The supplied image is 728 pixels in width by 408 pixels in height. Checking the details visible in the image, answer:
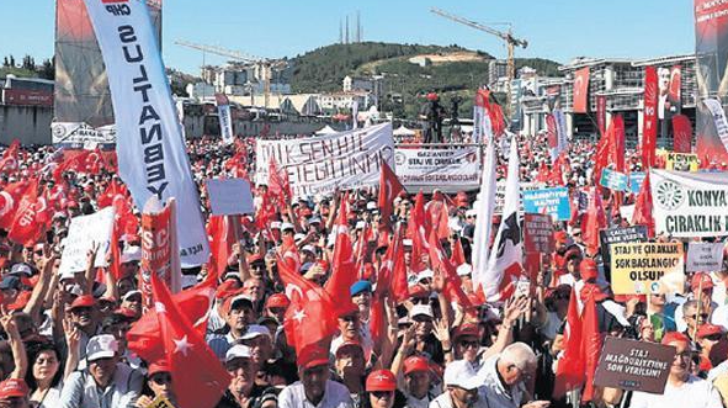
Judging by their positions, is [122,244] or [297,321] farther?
[122,244]

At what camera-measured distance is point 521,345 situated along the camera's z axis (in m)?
6.03

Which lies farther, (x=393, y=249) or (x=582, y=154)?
(x=582, y=154)

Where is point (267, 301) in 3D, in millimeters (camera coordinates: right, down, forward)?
(-762, 772, 8371)

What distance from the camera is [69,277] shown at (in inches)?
337

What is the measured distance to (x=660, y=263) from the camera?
8.49 m

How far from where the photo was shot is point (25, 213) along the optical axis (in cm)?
1185

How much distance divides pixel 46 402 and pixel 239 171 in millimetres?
16551

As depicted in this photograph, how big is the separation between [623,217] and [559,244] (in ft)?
12.7

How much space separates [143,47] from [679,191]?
5.35 m

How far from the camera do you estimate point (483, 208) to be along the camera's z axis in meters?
9.78

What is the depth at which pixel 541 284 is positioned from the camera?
9207 millimetres

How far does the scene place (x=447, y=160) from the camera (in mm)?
19029

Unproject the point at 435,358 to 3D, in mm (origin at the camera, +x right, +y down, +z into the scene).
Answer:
(502, 1083, 7443)

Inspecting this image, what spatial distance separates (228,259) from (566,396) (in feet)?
17.2

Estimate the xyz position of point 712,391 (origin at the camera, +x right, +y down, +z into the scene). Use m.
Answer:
(2.00, 1.07, 6.10)

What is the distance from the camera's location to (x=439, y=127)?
23188mm

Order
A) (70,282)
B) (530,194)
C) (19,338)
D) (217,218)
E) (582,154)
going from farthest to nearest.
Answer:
(582,154), (530,194), (217,218), (70,282), (19,338)

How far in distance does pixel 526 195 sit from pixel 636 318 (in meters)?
4.85

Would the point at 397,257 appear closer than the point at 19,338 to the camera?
No

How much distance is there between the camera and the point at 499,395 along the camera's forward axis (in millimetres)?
5855

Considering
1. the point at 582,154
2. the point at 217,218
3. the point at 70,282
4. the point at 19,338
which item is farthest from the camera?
the point at 582,154

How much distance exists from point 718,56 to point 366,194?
15.4m
